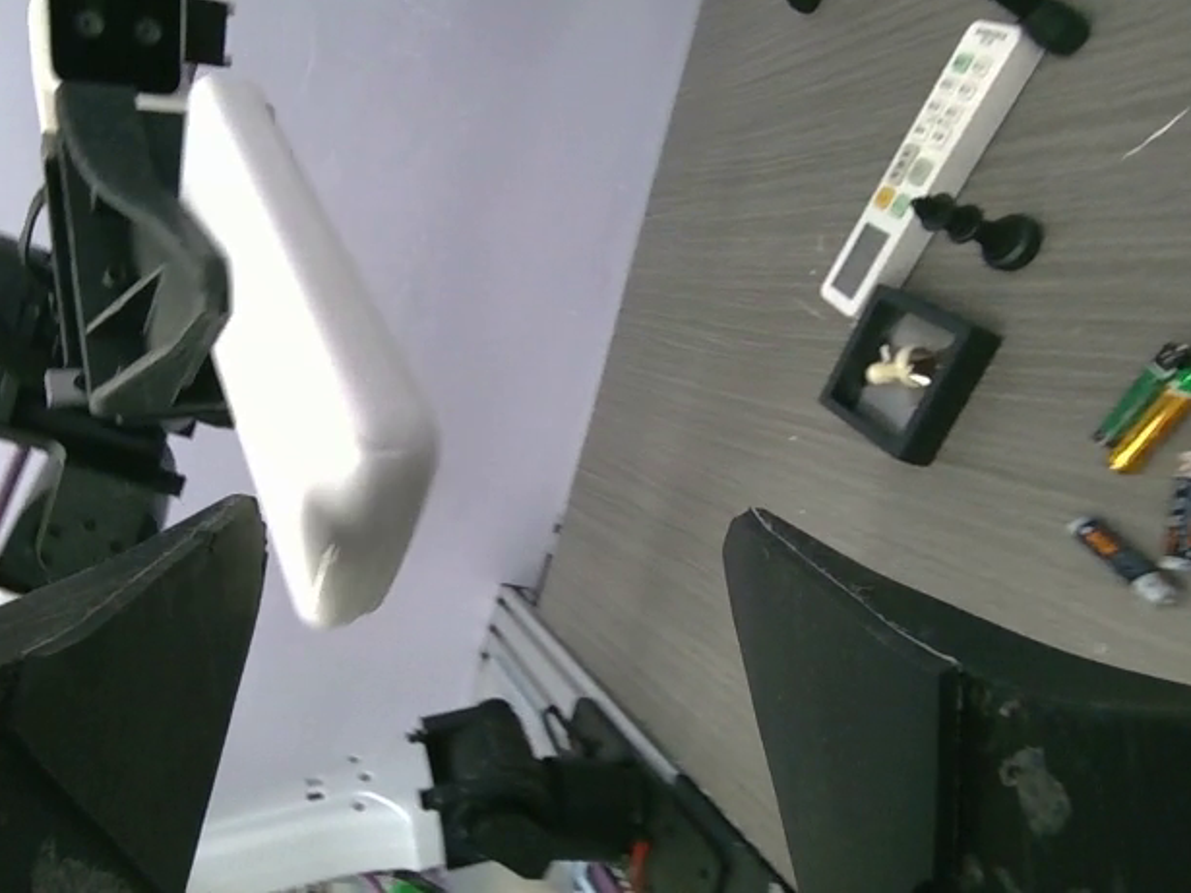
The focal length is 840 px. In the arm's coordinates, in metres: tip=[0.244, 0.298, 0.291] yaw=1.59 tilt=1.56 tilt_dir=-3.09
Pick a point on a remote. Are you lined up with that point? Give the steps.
Remote: pixel (940, 146)
Going straight down, the gripper lands at: (493, 525)
Offset right in the picture ≈ -0.013 m (measured in the arm's xy plane; from this camera angle, the point appears right of the landing spot)
Offset up in the picture ≈ 0.280 m
Picture right, in the arm's axes = (cos(yaw), sin(yaw)) = (cos(1.59), sin(1.59)) = (-0.019, 1.000)
Picture up, in the arm's axes = (-sin(yaw), cos(yaw)) = (-1.000, -0.019)
Move = offset right · picture right + offset up · picture up = -0.013 · (-0.019, 1.000) + 0.280 · (-1.000, -0.019) = (-0.280, -0.018) m
Goal = tip + move = (0.244, 0.298) + (-0.280, -0.018) = (-0.036, 0.280) m
Length of the move = √((-0.280)² + (-0.018)²) = 0.281 m
Lined up (within 0.02 m)? 0.281 ≥ 0.02, so no
